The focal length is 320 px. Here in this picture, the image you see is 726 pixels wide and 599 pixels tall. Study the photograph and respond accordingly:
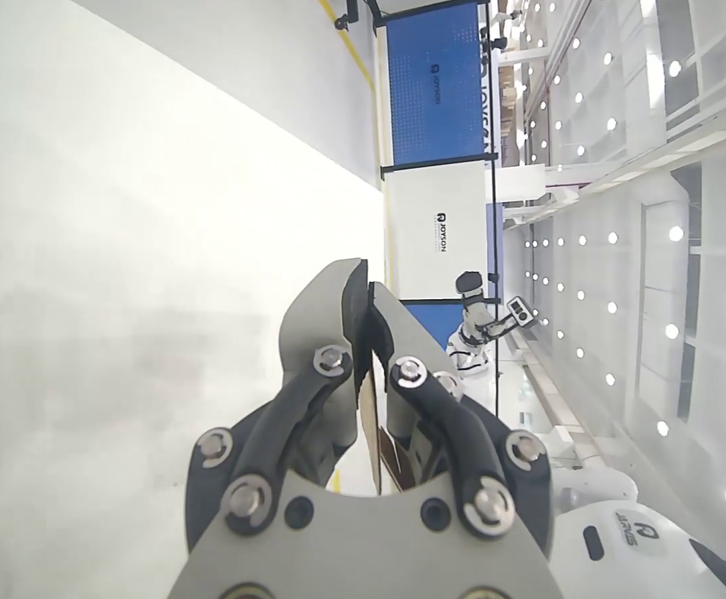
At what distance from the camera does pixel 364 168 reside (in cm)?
279.1

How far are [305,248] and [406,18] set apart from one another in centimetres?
388.8

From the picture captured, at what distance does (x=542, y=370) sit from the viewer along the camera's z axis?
7.025 metres

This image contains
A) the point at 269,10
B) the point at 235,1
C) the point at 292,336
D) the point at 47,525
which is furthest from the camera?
the point at 269,10

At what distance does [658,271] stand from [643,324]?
0.920 metres

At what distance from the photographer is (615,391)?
220.98 inches

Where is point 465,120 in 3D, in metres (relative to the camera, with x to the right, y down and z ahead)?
(1.022, -1.789, 3.071)

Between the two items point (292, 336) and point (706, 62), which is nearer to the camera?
point (292, 336)

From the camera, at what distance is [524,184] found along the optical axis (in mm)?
4937

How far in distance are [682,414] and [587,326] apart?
2306mm

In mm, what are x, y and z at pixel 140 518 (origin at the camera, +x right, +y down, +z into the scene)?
(-156, 154, 220)

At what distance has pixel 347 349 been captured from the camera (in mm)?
96

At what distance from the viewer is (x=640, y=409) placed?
5.062m

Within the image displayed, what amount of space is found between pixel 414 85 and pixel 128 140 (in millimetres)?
3695

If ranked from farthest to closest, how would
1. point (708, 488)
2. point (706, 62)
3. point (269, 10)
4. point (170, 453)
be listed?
1. point (708, 488)
2. point (706, 62)
3. point (269, 10)
4. point (170, 453)

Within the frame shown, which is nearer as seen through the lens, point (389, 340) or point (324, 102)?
point (389, 340)

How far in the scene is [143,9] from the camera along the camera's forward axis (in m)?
0.829

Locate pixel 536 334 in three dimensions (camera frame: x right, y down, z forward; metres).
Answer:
(4.145, 0.832, 7.507)

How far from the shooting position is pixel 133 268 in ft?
0.716

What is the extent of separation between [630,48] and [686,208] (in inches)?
93.97

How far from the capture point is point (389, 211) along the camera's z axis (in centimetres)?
343.2

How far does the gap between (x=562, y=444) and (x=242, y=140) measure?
281.27 inches

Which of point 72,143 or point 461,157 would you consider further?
point 461,157
